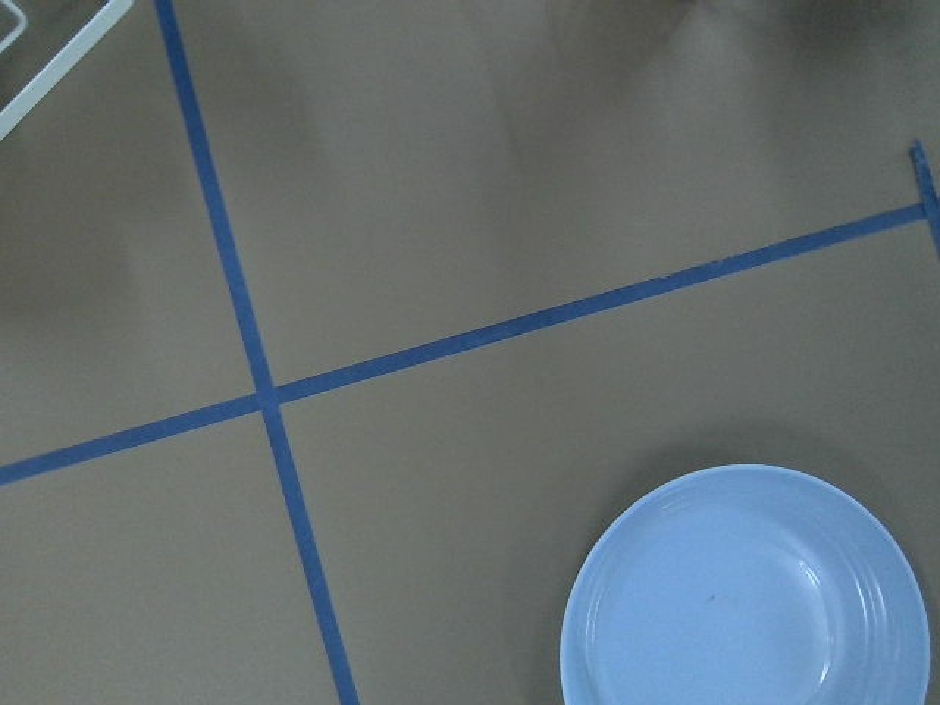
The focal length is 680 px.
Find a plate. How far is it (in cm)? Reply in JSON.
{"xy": [745, 586], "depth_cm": 38.3}
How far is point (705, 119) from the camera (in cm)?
39.9
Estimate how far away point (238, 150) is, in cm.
38.5
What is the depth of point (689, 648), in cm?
38.0
